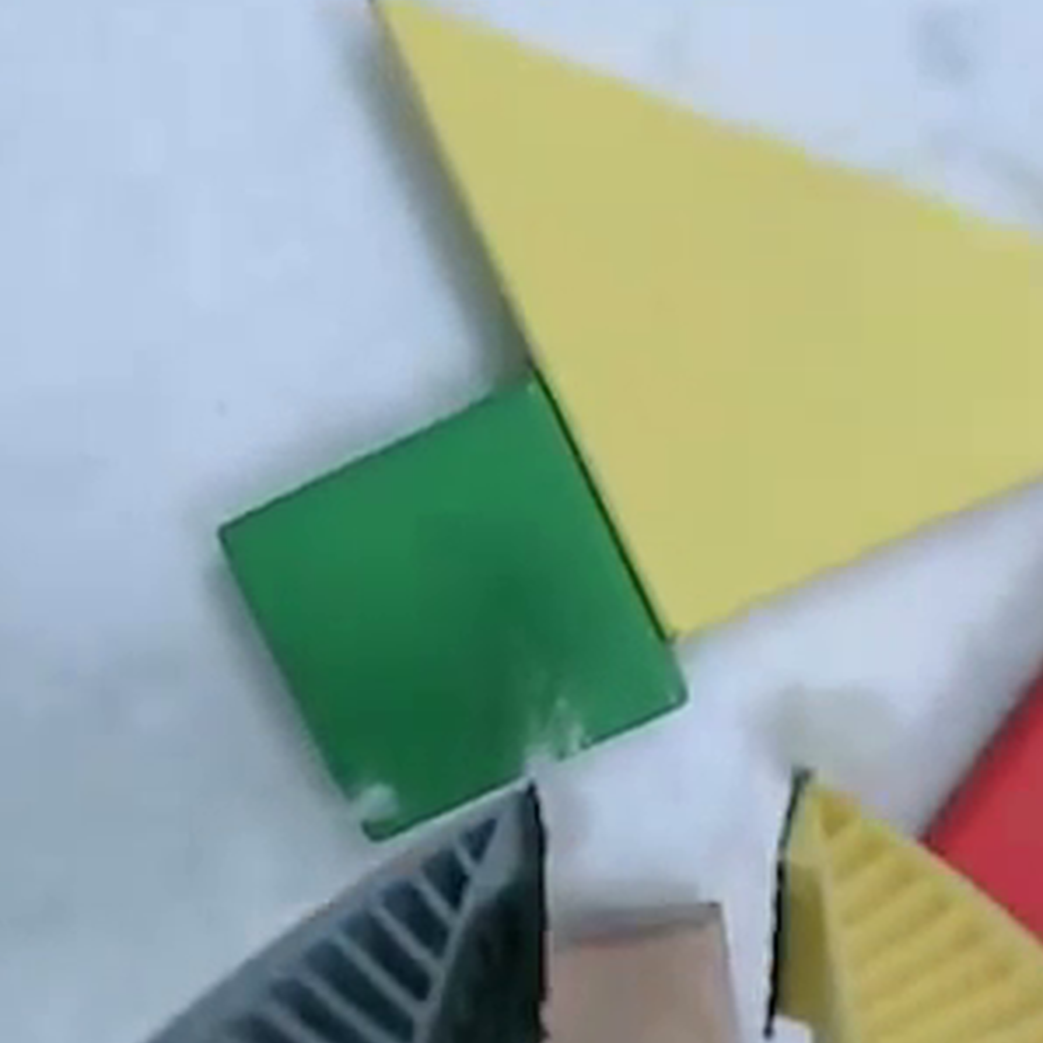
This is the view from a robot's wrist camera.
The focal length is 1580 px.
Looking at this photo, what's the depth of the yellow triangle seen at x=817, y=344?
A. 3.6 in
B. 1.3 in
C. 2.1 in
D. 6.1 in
D.
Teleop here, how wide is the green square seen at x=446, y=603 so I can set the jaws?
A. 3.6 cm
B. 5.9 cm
A.
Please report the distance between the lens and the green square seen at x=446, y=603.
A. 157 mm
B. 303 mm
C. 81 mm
A.
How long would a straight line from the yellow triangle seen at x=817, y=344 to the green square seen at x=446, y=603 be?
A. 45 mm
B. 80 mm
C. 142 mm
A.
